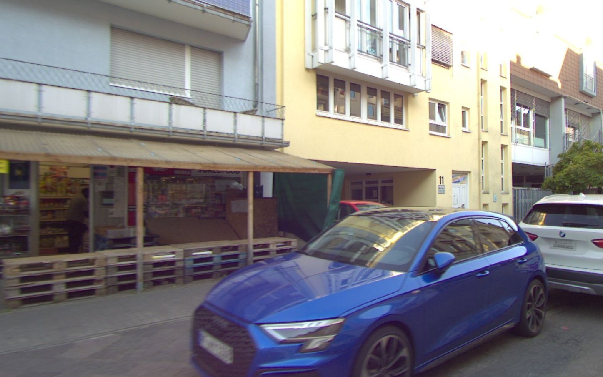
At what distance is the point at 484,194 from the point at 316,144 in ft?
31.5

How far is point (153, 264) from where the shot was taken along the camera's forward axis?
706 cm

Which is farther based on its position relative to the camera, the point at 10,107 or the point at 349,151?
the point at 349,151

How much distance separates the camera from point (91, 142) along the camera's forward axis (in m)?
7.61

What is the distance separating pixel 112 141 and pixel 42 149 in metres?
2.26

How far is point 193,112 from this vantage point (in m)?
9.48

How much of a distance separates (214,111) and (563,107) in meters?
23.6

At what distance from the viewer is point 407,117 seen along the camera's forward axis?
15413 millimetres

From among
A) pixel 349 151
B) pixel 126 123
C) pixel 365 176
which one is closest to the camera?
pixel 126 123

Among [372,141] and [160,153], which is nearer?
[160,153]

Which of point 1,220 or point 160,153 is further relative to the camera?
point 1,220

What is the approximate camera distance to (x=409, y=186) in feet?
57.3

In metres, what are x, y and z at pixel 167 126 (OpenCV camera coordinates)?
(-3.11, -1.39, 10.00)

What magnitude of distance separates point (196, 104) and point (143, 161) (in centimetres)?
421

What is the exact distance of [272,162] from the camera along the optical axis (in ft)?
28.3

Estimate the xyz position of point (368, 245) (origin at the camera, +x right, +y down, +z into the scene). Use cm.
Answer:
(84, 68, 510)

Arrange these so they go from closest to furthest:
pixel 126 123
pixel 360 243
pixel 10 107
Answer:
1. pixel 360 243
2. pixel 10 107
3. pixel 126 123

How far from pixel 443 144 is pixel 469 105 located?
2726 mm

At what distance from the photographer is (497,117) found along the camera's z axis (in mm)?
19238

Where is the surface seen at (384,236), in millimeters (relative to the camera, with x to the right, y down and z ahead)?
(1033, 570, 5072)

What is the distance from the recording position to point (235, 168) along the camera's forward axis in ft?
25.8

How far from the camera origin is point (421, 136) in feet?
51.8

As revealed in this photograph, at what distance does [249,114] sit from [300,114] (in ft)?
8.17
